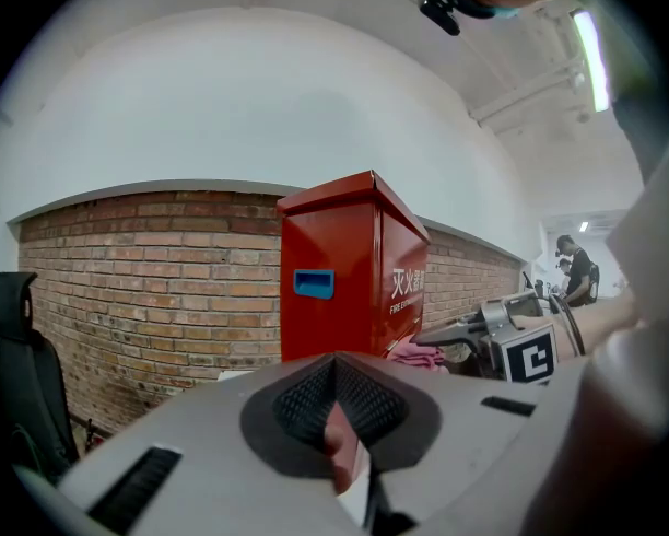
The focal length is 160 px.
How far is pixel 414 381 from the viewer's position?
6.6 centimetres

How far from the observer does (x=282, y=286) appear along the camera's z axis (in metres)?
0.280

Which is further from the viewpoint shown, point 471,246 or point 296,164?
point 471,246

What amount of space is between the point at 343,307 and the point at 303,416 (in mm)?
133

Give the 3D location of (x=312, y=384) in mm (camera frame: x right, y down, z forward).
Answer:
(-12, 65, 80)

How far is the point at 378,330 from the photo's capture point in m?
0.190

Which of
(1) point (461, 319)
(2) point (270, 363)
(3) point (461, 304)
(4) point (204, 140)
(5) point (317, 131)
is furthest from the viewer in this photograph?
(3) point (461, 304)

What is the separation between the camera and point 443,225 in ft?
2.556

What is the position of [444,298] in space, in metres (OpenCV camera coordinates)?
(0.728, 0.197, 0.971)

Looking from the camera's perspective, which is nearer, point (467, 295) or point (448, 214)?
point (448, 214)

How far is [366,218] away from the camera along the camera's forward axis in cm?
18.0

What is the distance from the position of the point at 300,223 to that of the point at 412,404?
252mm

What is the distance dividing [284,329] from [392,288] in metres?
0.196

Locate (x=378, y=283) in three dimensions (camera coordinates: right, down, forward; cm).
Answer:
(5.0, 1.8, 18.4)

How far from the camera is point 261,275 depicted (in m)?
0.589

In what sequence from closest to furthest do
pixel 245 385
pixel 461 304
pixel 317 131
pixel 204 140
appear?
pixel 245 385
pixel 204 140
pixel 317 131
pixel 461 304

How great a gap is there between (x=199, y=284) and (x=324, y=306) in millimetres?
565

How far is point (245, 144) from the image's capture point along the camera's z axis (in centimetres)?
42.6

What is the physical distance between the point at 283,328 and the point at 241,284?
386 millimetres

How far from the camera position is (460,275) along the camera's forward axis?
1.042 meters

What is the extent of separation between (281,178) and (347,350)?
514mm

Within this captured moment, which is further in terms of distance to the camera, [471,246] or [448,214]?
[471,246]

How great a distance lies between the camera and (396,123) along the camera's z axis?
641 mm
